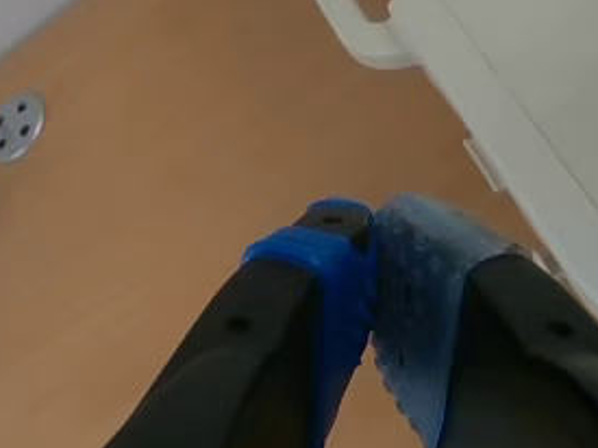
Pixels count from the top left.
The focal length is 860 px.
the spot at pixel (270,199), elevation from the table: 0.0 cm
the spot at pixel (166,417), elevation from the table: 46.7 cm
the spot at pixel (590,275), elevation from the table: 22.3 cm
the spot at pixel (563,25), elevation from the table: 22.0 cm
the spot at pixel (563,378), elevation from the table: 45.0 cm
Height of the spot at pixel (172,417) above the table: 46.6 cm
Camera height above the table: 52.9 cm
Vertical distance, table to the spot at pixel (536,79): 22.1 cm
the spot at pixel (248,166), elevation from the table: 0.0 cm
